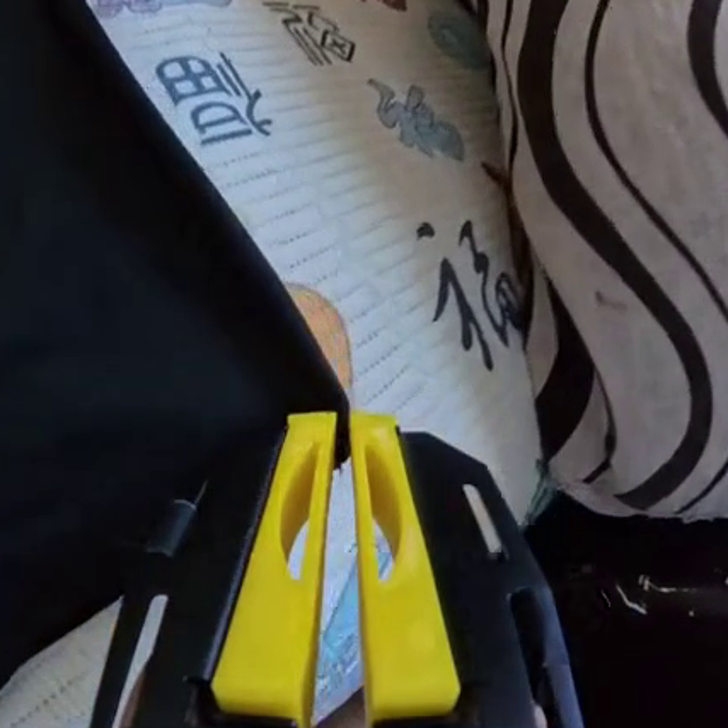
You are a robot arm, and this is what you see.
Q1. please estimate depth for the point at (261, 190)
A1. 10 inches.

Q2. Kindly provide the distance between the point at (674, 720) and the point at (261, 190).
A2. 18 inches.

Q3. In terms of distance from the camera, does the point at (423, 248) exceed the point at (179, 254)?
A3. Yes.

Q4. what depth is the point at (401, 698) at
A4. 2 inches.

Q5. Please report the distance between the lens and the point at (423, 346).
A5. 11 inches.

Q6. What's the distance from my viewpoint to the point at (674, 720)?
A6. 10 inches.

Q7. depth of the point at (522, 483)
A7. 12 inches.

